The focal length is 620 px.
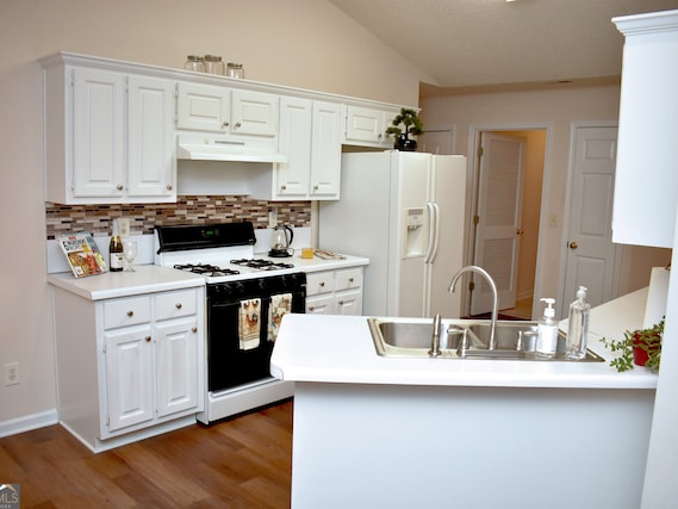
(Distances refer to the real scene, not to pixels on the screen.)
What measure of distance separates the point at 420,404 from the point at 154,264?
237 centimetres

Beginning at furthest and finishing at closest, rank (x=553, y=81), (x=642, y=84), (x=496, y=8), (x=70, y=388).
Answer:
1. (x=553, y=81)
2. (x=496, y=8)
3. (x=70, y=388)
4. (x=642, y=84)

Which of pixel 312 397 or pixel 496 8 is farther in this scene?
pixel 496 8

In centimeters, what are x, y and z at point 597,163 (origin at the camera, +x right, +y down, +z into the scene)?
(240, -84, 583)

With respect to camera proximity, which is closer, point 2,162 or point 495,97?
point 2,162

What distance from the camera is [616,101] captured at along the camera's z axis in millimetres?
5587

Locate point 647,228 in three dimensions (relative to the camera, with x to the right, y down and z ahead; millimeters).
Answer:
(1080, -92, 2204)

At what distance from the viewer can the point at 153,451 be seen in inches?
134

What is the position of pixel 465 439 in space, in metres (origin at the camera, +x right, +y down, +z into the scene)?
(0.46, 0.68, 2.29)

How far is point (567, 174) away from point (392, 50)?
6.72ft

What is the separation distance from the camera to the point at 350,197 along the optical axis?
485cm

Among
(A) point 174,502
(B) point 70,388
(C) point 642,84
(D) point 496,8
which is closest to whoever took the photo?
(C) point 642,84

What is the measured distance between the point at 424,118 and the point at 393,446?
5185 millimetres

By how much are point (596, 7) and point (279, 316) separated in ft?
10.0

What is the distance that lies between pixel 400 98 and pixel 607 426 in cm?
400

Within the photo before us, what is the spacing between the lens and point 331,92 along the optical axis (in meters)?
5.09

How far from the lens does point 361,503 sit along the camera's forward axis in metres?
2.30

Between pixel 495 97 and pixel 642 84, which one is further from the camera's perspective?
pixel 495 97

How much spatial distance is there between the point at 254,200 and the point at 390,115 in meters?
1.40

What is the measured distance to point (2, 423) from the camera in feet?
11.5

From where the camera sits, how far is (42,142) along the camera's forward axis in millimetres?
3495

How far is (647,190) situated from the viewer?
2194 mm

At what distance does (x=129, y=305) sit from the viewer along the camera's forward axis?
330cm
